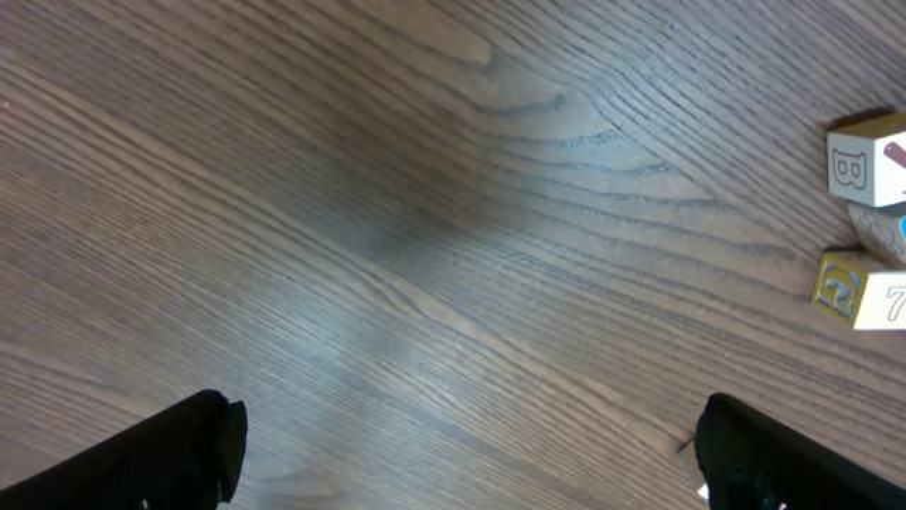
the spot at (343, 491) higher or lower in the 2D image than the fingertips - lower
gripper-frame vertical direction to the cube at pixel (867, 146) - up
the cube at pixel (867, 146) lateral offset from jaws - right by 17.5 cm
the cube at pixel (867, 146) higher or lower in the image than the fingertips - higher
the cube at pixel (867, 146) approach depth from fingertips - 12.3 cm
